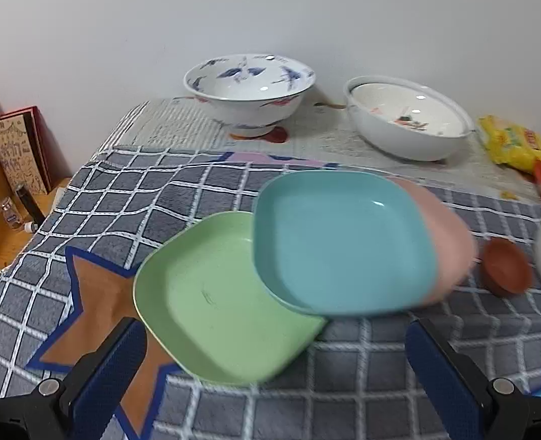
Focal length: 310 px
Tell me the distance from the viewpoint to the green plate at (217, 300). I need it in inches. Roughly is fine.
about 10 inches
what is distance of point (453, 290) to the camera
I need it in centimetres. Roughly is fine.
about 26 centimetres
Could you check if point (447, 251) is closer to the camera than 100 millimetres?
no
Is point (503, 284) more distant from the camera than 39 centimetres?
no
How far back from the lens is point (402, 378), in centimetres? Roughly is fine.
about 20 centimetres
